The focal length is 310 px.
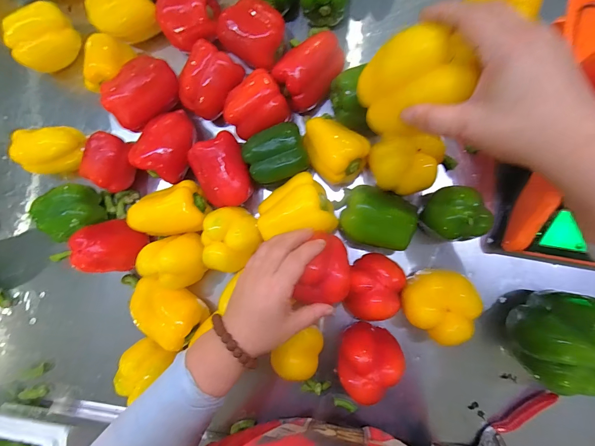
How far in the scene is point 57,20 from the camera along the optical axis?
1.551 ft

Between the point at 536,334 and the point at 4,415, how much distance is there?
0.769 m

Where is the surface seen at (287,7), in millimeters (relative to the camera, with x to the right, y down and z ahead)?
(-15, -311, 452)

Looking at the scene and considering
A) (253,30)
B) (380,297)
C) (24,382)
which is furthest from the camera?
(24,382)

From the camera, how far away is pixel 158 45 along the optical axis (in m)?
0.532

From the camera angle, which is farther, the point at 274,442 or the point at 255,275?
the point at 255,275

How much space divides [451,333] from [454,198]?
0.157 meters

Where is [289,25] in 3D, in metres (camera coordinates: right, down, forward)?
(-0.012, -0.308, 0.490)

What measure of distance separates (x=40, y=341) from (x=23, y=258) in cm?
17.2

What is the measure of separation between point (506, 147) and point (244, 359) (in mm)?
286

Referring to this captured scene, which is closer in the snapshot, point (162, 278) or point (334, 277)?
point (334, 277)

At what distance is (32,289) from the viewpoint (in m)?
0.522

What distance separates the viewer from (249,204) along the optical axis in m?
0.479

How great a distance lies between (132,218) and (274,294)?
24.6 cm

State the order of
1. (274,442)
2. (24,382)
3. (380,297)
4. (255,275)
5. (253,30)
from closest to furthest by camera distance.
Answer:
(274,442), (255,275), (380,297), (253,30), (24,382)

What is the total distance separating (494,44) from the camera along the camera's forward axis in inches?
7.85

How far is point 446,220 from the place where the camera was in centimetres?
36.2

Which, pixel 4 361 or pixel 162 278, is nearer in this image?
pixel 162 278

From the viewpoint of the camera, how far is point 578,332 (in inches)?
12.89

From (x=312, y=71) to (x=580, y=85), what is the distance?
0.288m

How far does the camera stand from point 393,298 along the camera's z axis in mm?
376

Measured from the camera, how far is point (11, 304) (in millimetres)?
517

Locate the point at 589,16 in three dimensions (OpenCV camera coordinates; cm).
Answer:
(29.2, -20.8, 31.5)
